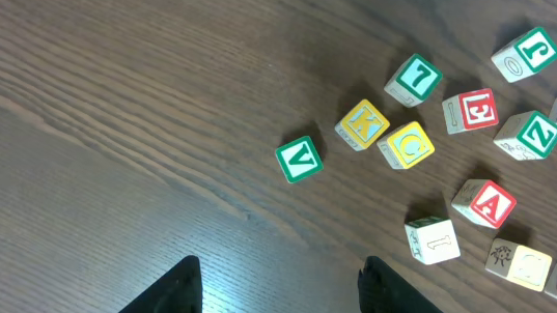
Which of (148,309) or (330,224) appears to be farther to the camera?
(330,224)

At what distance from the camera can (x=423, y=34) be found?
12.09 inches

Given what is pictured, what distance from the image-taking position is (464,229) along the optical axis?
11.72 inches

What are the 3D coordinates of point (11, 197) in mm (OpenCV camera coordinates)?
(-237, 36, 296)

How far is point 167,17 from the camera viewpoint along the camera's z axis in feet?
1.005

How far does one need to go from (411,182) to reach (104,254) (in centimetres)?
27.9

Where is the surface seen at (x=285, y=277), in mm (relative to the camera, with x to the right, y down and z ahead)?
(6, 106, 294)

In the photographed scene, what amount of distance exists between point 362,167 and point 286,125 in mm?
77

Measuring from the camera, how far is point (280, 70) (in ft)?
0.998

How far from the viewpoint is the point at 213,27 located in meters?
0.306

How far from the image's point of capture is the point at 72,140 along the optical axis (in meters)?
0.299

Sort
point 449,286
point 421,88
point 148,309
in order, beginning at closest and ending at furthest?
1. point 148,309
2. point 421,88
3. point 449,286

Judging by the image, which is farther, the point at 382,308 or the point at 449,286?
the point at 449,286

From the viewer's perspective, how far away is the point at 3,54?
0.303m

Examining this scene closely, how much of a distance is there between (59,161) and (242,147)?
6.44 inches

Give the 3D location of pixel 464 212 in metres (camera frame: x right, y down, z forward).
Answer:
(0.160, 0.049, 0.289)

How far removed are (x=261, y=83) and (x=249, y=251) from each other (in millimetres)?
149

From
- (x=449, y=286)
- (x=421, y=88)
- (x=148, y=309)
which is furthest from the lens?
(x=449, y=286)

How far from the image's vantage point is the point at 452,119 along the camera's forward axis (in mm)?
290

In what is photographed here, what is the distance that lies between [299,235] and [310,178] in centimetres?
5.1

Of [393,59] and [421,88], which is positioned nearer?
[421,88]

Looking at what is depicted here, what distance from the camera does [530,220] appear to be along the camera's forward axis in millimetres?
298

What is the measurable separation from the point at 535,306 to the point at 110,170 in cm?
39.6
